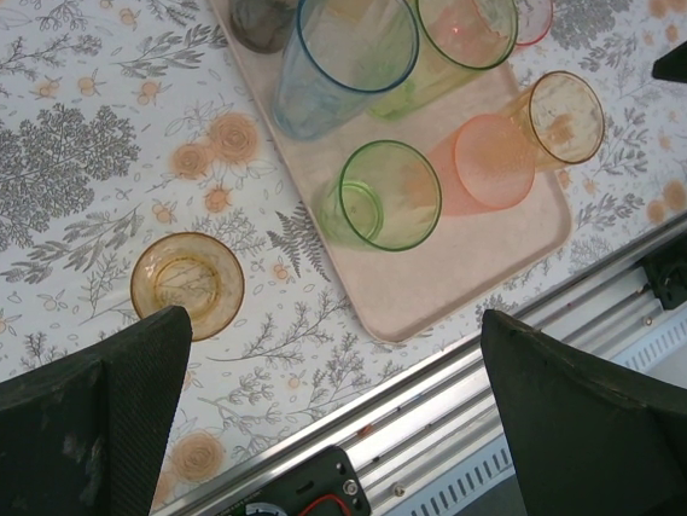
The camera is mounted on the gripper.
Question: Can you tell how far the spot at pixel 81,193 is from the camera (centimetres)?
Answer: ~36.3 cm

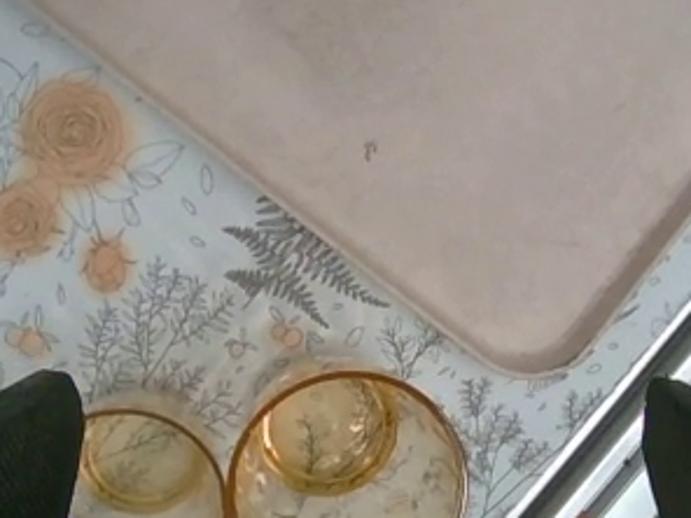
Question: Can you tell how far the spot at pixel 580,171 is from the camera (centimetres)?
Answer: ~40.1 cm

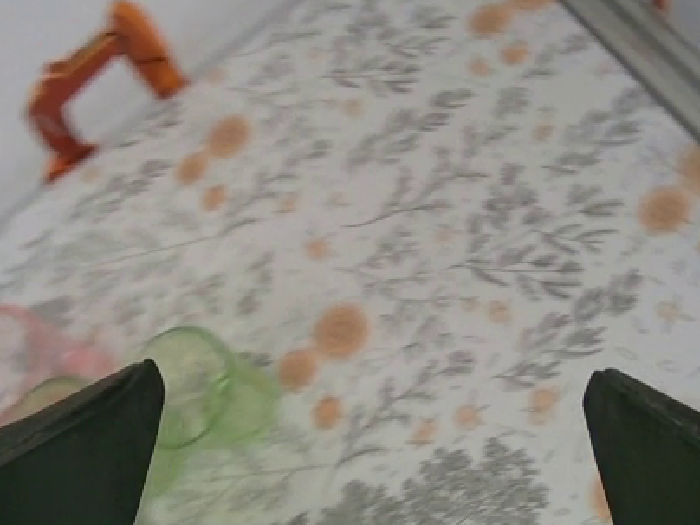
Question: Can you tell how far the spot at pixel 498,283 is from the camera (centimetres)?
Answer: ~43.8 cm

